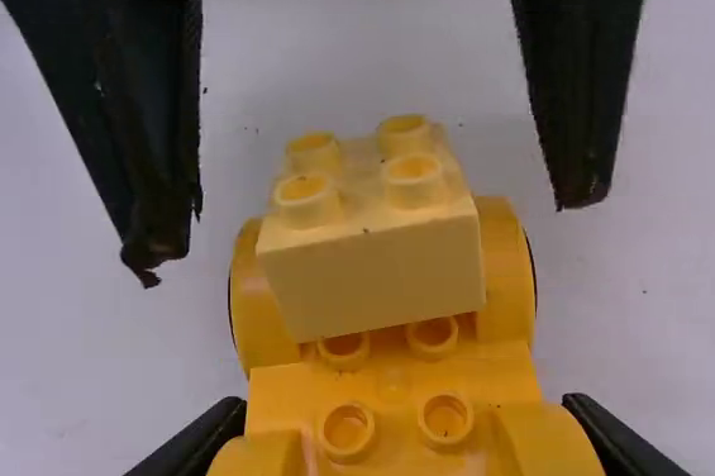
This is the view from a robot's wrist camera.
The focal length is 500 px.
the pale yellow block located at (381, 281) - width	34 mm
